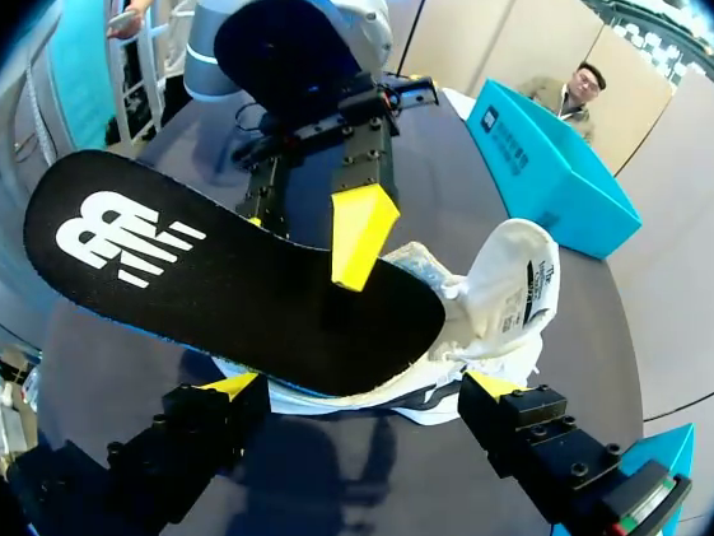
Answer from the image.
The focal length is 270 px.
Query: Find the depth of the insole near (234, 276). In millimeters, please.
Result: Estimated at 91 millimeters.
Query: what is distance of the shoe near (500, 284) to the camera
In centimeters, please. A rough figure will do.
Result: 14 centimeters or so.
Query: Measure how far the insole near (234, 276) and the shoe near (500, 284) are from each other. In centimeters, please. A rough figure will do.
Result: Just about 13 centimeters.
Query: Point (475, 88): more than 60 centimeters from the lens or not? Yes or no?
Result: yes
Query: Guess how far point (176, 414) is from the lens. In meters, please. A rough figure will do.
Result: 0.06 meters.
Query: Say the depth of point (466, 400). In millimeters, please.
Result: Maybe 93 millimeters.
